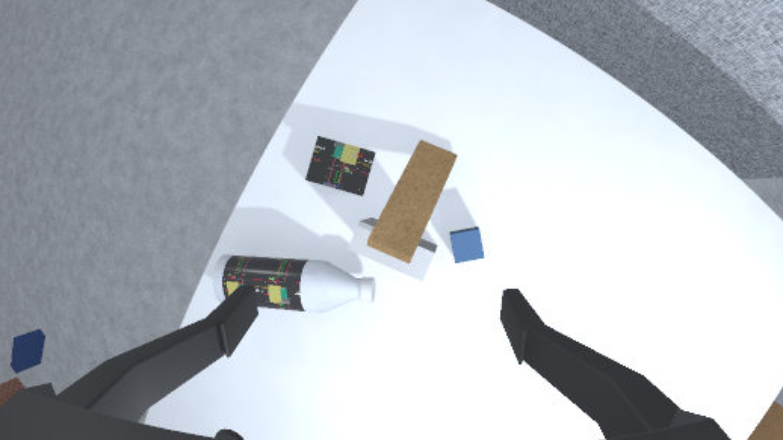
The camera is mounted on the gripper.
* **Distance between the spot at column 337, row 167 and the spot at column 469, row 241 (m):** 0.189
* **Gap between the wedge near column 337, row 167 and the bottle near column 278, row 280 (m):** 0.091
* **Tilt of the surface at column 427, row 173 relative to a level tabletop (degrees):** 36
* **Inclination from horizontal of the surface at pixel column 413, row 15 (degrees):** 0
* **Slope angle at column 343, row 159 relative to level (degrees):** 11
